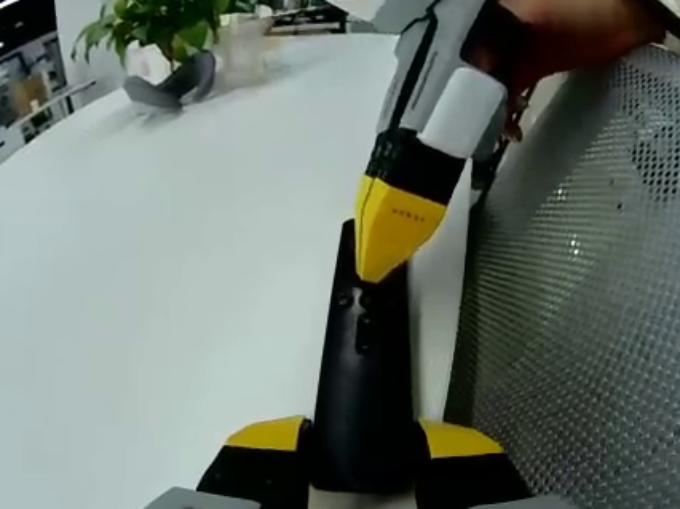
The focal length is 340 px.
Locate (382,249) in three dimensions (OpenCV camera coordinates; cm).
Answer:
(1.8, -0.2, 14.0)

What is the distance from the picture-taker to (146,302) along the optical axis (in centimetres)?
18.1

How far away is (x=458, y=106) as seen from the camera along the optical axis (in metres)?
0.10

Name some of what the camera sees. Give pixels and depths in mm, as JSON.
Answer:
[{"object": "slim black remote", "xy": [358, 359], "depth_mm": 129}, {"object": "white table", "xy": [79, 288], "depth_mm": 192}, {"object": "potted plant", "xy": [166, 0], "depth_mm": 402}]

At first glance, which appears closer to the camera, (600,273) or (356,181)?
(600,273)

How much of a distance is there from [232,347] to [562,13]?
8.65 inches

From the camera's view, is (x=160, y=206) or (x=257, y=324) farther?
(x=160, y=206)

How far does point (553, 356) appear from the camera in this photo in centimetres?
11.1

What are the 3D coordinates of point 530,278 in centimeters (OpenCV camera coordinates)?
(9.0, 1.2, 14.1)

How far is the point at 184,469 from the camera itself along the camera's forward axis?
0.11 m

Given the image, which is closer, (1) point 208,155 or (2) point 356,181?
(2) point 356,181

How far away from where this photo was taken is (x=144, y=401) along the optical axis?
134 mm

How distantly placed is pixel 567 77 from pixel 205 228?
10.15 inches

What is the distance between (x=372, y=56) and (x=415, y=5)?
71.6 centimetres

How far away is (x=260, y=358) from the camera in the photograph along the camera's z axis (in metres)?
0.15

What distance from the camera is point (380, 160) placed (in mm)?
133

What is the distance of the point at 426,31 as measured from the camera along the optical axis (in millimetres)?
123

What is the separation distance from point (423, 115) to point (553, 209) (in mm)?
84
